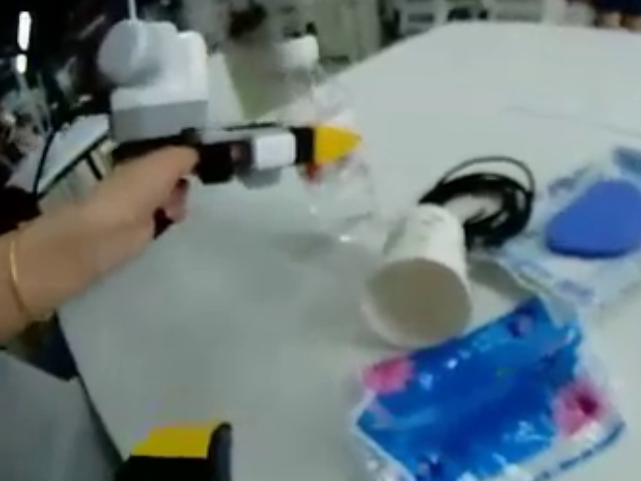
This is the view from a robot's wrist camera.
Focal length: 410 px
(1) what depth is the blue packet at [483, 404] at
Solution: 18.1 cm
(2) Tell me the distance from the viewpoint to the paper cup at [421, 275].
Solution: 22.7 cm
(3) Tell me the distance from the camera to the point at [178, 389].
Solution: 30.3 cm
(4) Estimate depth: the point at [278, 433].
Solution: 24.4 cm
